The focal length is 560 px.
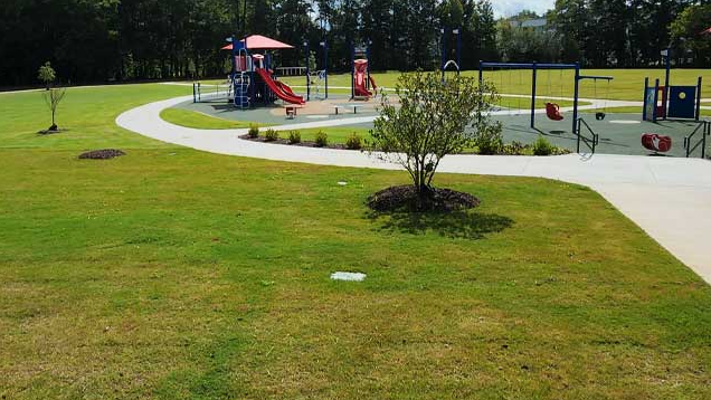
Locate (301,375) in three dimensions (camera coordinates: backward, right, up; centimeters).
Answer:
(-440, -45, -131)

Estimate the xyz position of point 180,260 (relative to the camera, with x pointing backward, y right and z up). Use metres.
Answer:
(-6.76, -2.19, -0.73)

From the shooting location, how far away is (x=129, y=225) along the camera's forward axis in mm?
8174

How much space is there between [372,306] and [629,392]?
2171 mm

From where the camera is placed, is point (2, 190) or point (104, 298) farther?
point (2, 190)

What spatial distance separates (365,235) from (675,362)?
3.91 metres

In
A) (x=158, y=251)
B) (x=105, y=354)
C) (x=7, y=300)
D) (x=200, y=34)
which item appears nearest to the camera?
(x=105, y=354)

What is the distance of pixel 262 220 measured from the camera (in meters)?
8.50

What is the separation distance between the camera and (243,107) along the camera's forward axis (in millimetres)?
28002

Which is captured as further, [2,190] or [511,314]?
[2,190]

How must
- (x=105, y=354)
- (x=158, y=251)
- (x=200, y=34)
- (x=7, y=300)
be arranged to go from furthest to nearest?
(x=200, y=34) > (x=158, y=251) > (x=7, y=300) > (x=105, y=354)

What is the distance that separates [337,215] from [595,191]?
4.78 m

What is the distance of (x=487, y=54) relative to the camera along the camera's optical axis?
7542 cm

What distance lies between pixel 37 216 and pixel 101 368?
543 cm

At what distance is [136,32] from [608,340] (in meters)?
62.3

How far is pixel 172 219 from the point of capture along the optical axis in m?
8.51

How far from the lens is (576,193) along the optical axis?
10353 millimetres

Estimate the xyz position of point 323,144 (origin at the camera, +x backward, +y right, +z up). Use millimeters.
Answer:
(-15653, -993, 1611)

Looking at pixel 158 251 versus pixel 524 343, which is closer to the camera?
pixel 524 343

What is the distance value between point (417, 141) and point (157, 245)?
14.1 ft

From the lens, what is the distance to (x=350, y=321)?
532cm

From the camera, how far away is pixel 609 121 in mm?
21549

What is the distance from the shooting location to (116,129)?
19748mm
